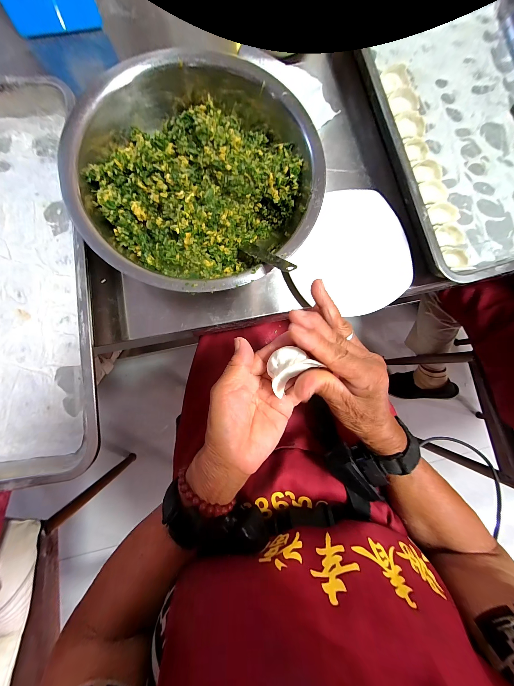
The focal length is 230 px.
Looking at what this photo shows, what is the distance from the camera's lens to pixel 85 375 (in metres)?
0.255

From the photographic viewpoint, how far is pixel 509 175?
1.247 feet

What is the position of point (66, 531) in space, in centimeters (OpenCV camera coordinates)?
(-65.5, 64.6, 77.7)

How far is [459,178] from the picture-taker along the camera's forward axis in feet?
1.220

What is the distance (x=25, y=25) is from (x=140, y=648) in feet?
2.506

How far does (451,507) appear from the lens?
0.242 meters

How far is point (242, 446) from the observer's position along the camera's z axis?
0.209 m

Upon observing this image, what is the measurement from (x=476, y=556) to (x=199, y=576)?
0.275m

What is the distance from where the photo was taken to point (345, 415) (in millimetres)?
216

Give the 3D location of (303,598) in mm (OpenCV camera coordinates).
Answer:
(34, 184, 163)

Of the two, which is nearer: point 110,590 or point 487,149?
point 110,590

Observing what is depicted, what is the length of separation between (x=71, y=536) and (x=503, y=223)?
1.415 meters

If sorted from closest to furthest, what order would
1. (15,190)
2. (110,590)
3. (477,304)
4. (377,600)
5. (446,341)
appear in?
(377,600) → (110,590) → (15,190) → (477,304) → (446,341)

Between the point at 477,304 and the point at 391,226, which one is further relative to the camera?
the point at 477,304

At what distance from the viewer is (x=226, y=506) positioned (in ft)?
0.727

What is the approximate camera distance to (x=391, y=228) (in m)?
0.342

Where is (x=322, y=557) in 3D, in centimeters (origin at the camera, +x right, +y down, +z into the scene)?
(5.3, 17.4, 18.3)

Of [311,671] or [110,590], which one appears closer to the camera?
[311,671]

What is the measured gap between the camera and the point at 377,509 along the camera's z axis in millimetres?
259

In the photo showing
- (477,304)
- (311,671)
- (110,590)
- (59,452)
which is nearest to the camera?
(311,671)

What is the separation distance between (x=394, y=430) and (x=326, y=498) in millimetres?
108

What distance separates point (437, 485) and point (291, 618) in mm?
201

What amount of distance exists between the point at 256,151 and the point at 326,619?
434 millimetres
